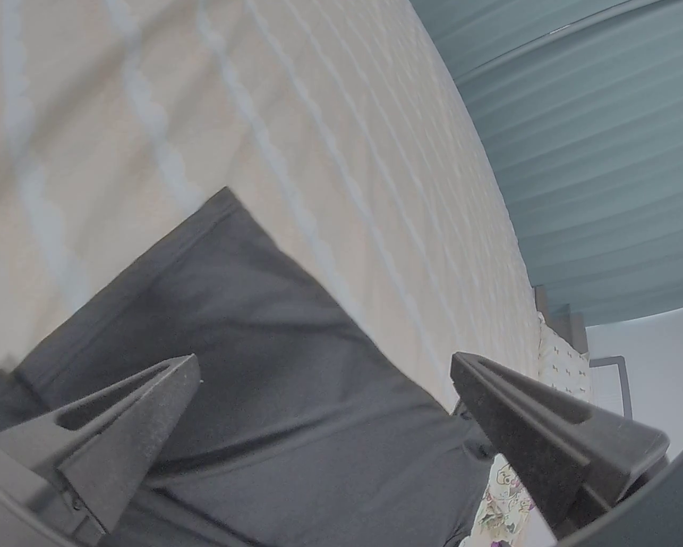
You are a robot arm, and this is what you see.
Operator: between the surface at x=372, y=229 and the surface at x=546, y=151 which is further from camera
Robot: the surface at x=546, y=151
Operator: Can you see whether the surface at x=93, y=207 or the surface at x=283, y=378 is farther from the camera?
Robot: the surface at x=283, y=378
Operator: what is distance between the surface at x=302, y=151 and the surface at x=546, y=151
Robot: 149.1 centimeters
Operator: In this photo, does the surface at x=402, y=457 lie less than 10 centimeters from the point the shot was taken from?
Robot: no
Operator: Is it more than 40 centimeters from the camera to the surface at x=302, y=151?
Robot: no
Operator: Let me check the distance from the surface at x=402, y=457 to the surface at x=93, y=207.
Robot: 34.7 centimeters
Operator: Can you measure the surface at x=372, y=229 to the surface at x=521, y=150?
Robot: 140.2 centimeters
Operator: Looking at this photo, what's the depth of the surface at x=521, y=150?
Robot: 118.7 centimeters
